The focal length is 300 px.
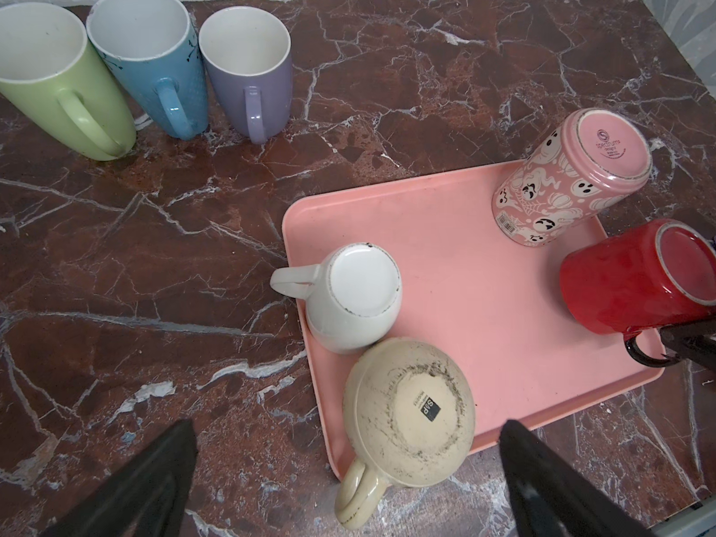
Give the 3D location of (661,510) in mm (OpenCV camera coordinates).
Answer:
(292, 219, 299)

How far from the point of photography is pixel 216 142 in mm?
347

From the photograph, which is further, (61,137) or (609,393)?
(609,393)

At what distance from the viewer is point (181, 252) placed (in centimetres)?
30.1

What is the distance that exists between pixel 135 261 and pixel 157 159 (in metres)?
0.11

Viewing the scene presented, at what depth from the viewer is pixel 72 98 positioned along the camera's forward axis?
23.3 centimetres

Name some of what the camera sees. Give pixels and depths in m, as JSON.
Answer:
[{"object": "red mug", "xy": [641, 274], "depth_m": 0.255}, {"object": "black handle", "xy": [639, 357], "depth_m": 0.299}, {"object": "upside-down beige mug", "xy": [409, 414], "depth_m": 0.201}]

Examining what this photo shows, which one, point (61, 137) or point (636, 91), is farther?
point (636, 91)

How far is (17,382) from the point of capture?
24.6 cm

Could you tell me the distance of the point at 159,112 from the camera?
0.29 metres

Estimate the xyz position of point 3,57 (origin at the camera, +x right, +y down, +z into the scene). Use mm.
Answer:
(-297, -166, 244)

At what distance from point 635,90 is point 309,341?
24.97 inches

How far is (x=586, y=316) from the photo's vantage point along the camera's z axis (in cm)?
30.8

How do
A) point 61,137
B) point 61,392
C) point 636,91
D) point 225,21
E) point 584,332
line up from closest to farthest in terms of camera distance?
point 61,392 → point 61,137 → point 225,21 → point 584,332 → point 636,91

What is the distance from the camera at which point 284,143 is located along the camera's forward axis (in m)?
0.36

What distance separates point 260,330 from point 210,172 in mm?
179

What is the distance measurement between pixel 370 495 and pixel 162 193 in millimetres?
330

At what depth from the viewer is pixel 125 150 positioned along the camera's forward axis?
0.32 metres
